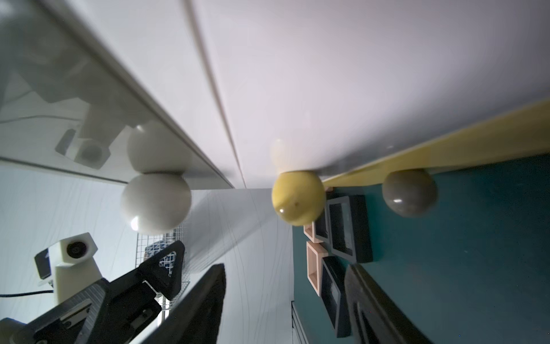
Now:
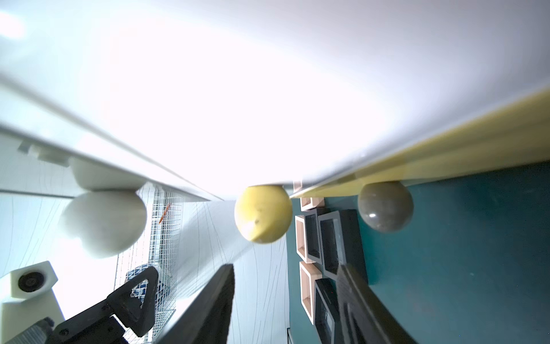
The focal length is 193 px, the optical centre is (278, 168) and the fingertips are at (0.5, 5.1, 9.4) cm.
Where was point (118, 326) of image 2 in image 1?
[149, 291]
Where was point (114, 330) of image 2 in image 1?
[146, 294]
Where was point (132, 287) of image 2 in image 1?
[160, 258]
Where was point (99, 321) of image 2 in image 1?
[134, 285]
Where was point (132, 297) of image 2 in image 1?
[161, 266]
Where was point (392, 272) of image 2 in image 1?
[395, 251]
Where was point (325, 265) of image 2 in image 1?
[333, 244]
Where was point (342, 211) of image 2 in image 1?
[351, 197]
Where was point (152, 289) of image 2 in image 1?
[179, 260]
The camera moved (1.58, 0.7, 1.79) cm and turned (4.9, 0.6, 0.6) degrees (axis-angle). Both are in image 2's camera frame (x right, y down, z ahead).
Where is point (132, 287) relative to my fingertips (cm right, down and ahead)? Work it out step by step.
Match in image 1: (160, 258)
Lens distortion: small
With the camera's turn undone = (160, 258) rotated by (-4.9, -0.6, -0.6) degrees = (153, 281)
Shift in x = 153 - 132 = 21 px
Pixels from centre = 153 - 278 = -125 px
Depth = (focal length * move right - pixels from centre * move ahead) / shift = (193 * 1.58 - (-125) * 1.79) / 21 = (304.94 - (-223.75)) / 21 = 528.69 / 21 = 25.2 cm
Right of the camera ~ -19.1 cm
Down from the camera ~ 14.6 cm
Offset = (right, down, depth) - fingertips = (-19.1, 14.6, 25.2) - (0.5, 5.1, 9.4) = (-19.6, 9.5, 15.8) cm
Is that point where the fingertips would close? no
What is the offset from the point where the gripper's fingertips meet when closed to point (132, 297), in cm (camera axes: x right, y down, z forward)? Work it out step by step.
Match in image 1: (161, 266)
Lens distortion: small
With the camera's turn undone = (161, 266) rotated by (-4.9, -0.6, -0.6) degrees = (153, 290)
Shift in x = 153 - 132 = 21 px
Pixels from centre = 153 - 278 = -125 px
Depth = (focal length * move right - pixels from centre * move ahead) / shift = (193 * 1.58 - (-125) * 1.79) / 21 = (304.94 - (-223.75)) / 21 = 528.69 / 21 = 25.2 cm
Right of the camera ~ -19.1 cm
Down from the camera ~ 15.7 cm
Offset = (right, down, depth) - fingertips = (-19.1, 15.7, 25.2) - (0.5, 5.1, 9.4) = (-19.6, 10.6, 15.8) cm
Is that point where the fingertips would close? no
